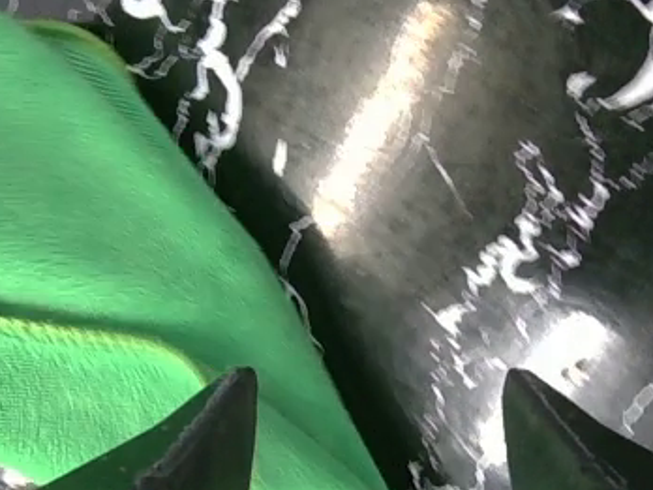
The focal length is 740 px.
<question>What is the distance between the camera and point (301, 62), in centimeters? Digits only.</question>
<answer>20.6</answer>
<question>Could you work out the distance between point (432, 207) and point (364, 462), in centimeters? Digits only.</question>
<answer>7.6</answer>
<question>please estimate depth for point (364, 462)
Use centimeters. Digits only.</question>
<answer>21.0</answer>
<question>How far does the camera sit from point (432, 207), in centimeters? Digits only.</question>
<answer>20.0</answer>
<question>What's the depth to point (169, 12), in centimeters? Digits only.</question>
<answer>22.1</answer>
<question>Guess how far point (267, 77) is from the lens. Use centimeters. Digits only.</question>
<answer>21.2</answer>
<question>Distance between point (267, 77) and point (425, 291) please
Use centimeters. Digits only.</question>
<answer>7.5</answer>
